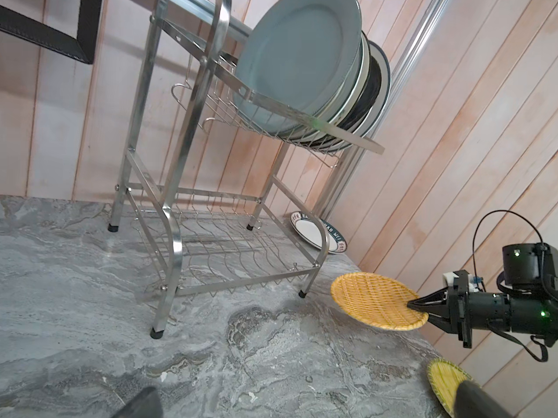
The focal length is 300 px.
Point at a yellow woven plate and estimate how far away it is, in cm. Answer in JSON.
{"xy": [373, 297], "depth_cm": 54.4}
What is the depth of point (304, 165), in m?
0.89
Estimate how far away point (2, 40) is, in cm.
40.0
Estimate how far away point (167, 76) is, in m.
0.55
